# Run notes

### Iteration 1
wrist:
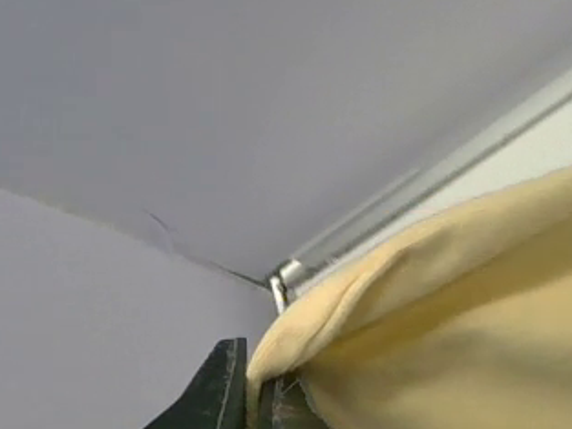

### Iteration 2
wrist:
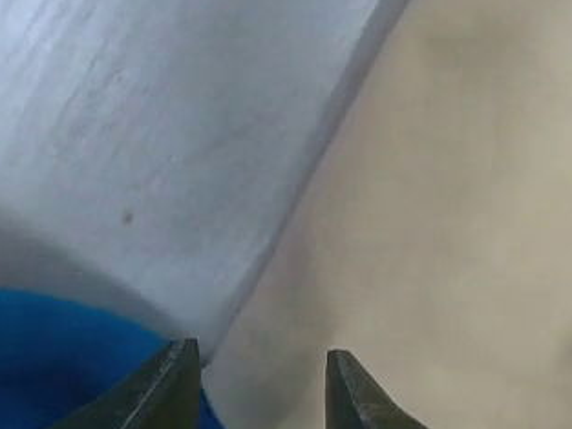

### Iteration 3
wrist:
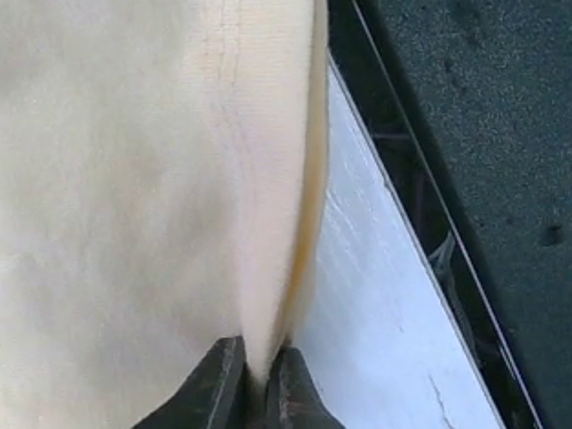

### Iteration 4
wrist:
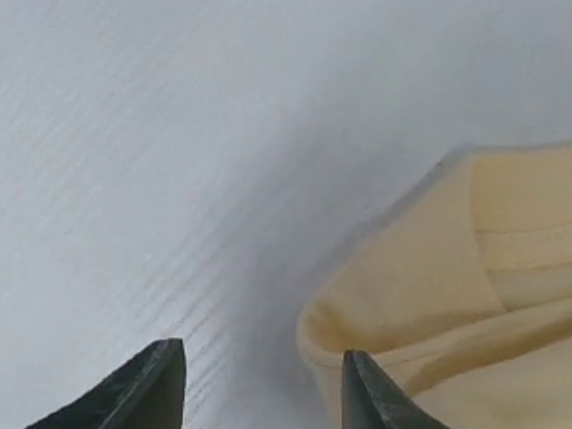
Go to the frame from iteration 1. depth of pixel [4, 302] 0.536 m.
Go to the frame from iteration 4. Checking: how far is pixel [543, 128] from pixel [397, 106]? 0.040 m.
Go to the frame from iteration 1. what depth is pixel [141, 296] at 0.653 m.
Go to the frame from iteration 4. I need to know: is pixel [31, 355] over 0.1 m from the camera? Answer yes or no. Yes.
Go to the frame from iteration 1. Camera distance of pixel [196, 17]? 0.504 m.
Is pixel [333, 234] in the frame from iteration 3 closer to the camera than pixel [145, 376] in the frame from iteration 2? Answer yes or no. No.
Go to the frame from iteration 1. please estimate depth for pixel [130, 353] 0.604 m.
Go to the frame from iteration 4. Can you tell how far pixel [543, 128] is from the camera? 0.199 m.
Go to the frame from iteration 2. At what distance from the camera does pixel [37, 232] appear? 0.167 m.
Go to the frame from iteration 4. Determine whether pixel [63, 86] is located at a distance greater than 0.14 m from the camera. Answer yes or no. Yes.
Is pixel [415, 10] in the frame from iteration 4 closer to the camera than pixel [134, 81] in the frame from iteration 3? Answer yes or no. No.
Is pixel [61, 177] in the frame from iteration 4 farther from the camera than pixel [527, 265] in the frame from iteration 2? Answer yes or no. Yes.
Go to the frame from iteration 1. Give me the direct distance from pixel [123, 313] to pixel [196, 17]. 0.263 m.
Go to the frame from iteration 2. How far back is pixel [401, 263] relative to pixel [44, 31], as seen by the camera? 0.025 m.
